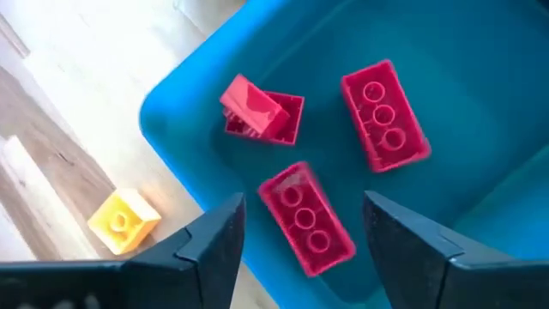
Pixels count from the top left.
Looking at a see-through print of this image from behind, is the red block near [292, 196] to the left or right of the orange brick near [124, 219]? Left.
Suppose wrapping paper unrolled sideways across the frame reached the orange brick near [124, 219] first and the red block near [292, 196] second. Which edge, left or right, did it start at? Left.
